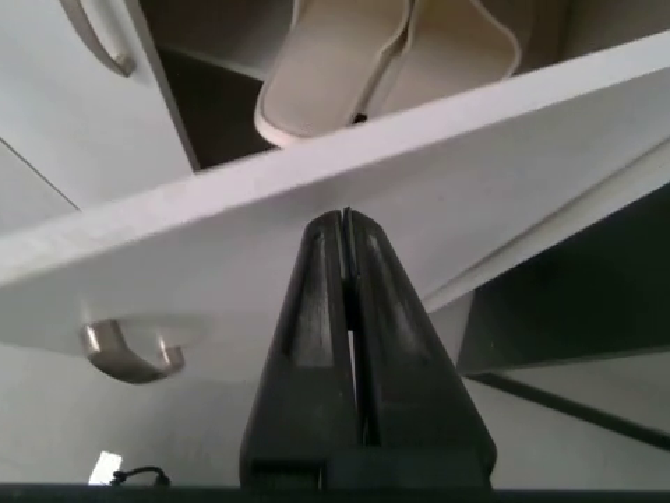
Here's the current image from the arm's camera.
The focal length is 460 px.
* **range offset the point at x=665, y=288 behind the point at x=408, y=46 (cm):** 6
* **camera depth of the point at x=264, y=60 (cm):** 38
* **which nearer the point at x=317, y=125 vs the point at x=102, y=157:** point at x=317, y=125
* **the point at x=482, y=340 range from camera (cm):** 84
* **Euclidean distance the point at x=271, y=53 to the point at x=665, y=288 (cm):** 42
